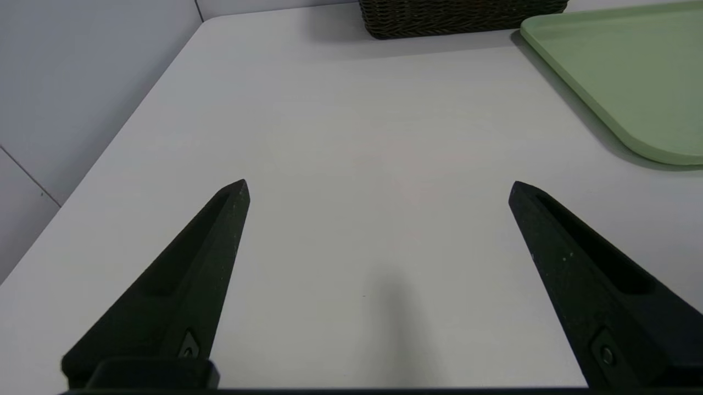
estimated depth of the tray at (632, 72) ... 32.9 centimeters.
sensor-to-point (102, 210) distance ... 27.0 centimeters.
est. distance point (588, 57) to the tray at (632, 72) ... 4.3 centimeters.
range point (102, 210) to point (427, 144) ... 25.9 centimeters.
point (407, 342) distance to camera ... 17.7 centimeters.
depth diff point (588, 57) - point (427, 144) ... 6.9 centimeters.
